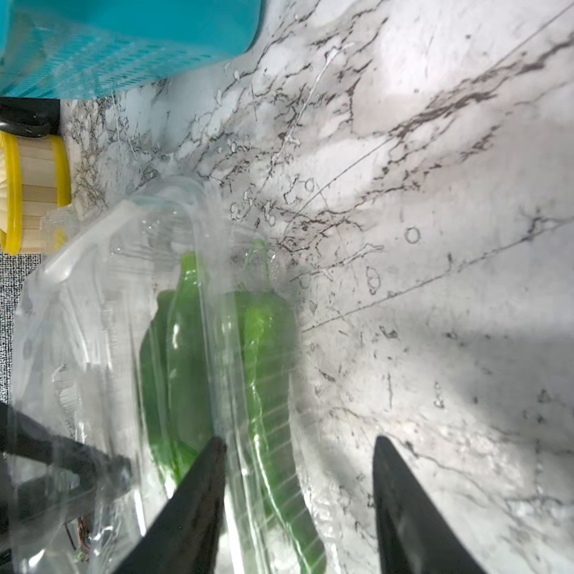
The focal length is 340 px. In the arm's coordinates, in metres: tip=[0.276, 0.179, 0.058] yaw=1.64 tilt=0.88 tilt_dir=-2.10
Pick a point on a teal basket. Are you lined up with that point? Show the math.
Teal basket: pixel (54, 35)
Spot straight below the gripper: (387, 409)
Gap right in the image ~ -0.102 m
Gap up in the image ~ 0.136 m
Image right, in the arm's axes = (cos(yaw), sin(yaw)) = (cos(1.64), sin(1.64)) = (-0.069, 0.998)
Image up, in the arm's axes = (-sin(yaw), cos(yaw)) = (-0.998, -0.069)
Move = gap right * image right + gap up * image up = -0.102 * (-0.069, 0.998) + 0.136 * (-0.998, -0.069) = (-0.129, -0.111) m
New position = tip + move = (0.276, 0.179) + (-0.129, -0.111) = (0.147, 0.068) m
Length of the move = sqrt((-0.129)**2 + (-0.111)**2) = 0.170 m
Lined up (within 0.02 m)? 0.170 >= 0.02, so no
